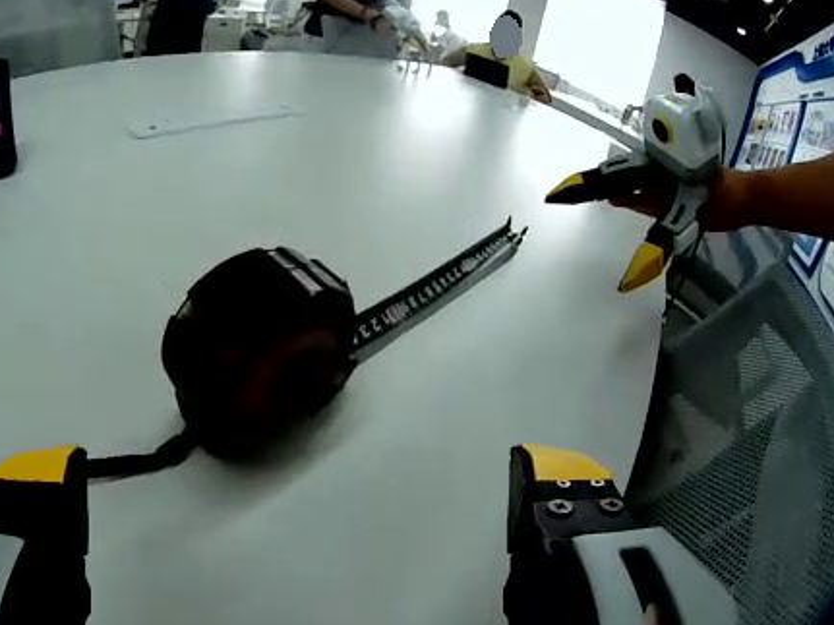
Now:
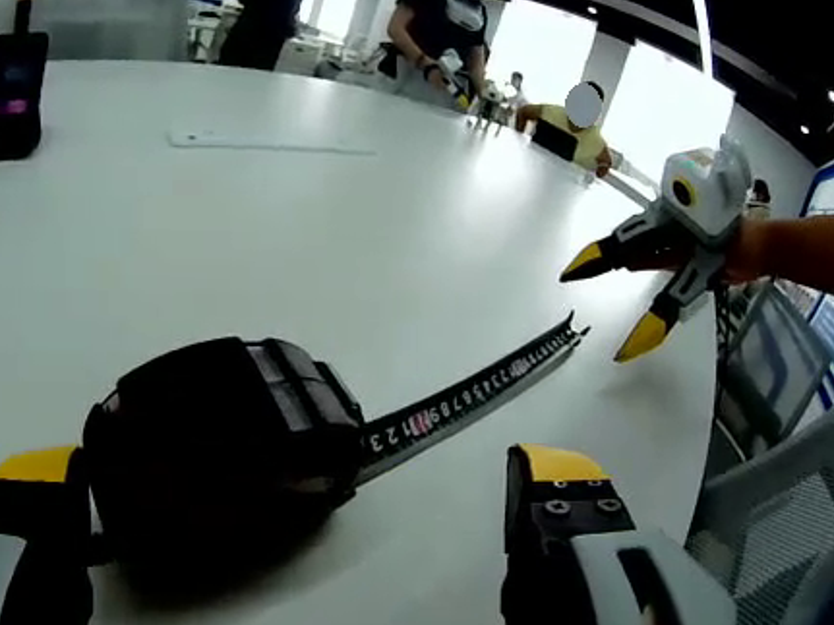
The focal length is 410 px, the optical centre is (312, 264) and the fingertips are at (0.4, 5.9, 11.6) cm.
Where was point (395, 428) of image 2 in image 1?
[377, 318]
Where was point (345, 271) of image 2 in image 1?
[312, 214]
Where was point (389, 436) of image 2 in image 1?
[373, 325]
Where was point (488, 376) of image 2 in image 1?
[443, 273]
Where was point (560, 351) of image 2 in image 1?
[503, 249]
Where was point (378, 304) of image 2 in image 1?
[344, 234]
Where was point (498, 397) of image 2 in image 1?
[454, 289]
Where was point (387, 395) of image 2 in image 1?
[366, 296]
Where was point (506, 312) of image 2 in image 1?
[453, 224]
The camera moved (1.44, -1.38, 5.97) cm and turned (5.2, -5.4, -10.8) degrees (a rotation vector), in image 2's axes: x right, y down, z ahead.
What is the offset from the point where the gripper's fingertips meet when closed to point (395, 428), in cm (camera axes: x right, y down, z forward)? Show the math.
Same point in image 1: (377, 318)
Lens distortion: too large to triangulate
Estimated depth ≈ 18.6 cm
Right of the camera ≈ 4.1 cm
Down from the camera ≈ 8.0 cm
From the fingertips = (right, down, depth) - fingertips = (4.1, 8.0, 18.6) - (0.4, 5.9, 11.6) = (3.7, 2.1, 7.0) cm
Would the fingertips close on that exact spot? no
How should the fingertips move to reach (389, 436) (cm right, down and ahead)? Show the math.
Same point in image 1: (373, 325)
Lens distortion: too large to triangulate
Estimated depth ≈ 18.3 cm
Right of the camera ≈ 3.7 cm
Down from the camera ≈ 8.3 cm
From the fingertips = (right, down, depth) - fingertips = (3.7, 8.3, 18.3) - (0.4, 5.9, 11.6) = (3.3, 2.4, 6.7) cm
Would the fingertips close on that exact spot? no
